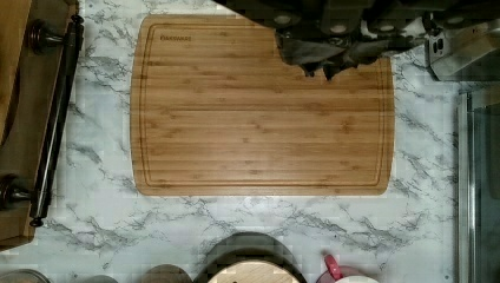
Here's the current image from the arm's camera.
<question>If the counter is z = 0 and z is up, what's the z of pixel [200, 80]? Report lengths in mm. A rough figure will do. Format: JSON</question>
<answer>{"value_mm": 21}</answer>
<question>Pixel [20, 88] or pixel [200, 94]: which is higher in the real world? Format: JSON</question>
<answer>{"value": "pixel [20, 88]"}</answer>
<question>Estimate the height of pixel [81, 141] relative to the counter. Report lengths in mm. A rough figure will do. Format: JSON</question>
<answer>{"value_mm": 0}</answer>
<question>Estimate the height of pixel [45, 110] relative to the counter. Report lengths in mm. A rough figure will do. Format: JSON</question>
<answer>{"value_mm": 63}</answer>
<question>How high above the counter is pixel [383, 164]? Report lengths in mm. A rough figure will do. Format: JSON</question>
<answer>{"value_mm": 21}</answer>
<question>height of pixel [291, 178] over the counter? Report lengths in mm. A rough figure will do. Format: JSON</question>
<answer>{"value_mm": 22}</answer>
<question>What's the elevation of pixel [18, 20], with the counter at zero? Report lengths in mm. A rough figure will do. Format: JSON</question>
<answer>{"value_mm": 132}</answer>
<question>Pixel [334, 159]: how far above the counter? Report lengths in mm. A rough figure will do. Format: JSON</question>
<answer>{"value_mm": 21}</answer>
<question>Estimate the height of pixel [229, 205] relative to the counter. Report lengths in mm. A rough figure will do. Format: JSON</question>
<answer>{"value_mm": 0}</answer>
